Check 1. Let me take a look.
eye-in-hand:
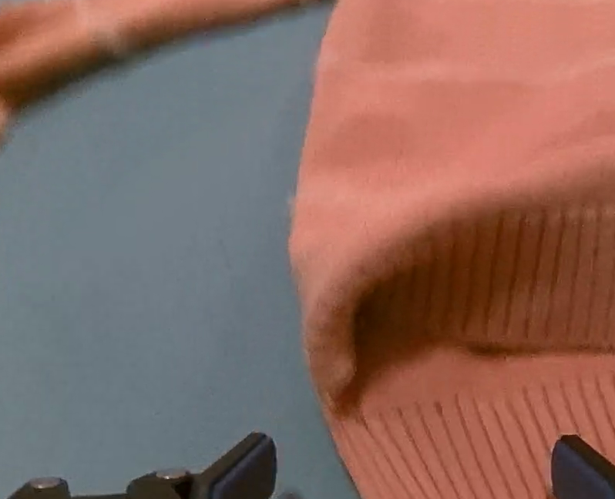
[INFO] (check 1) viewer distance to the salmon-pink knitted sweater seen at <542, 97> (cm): 24.6
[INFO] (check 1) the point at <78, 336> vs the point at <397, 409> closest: point at <397, 409>
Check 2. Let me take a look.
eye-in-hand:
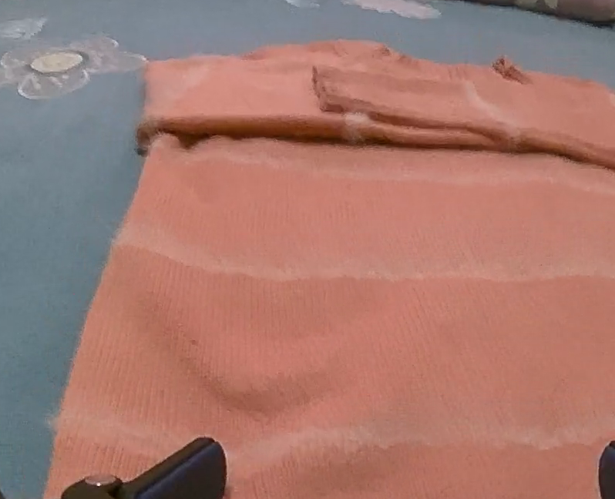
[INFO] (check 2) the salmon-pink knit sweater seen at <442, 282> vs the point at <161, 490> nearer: point at <161, 490>
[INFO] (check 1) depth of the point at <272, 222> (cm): 23.9
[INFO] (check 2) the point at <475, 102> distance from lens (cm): 40.0
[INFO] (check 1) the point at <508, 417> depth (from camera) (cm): 16.6
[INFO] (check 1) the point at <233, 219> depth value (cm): 24.4
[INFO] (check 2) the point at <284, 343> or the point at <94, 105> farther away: point at <94, 105>
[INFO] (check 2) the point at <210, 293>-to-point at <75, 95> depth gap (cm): 19.8
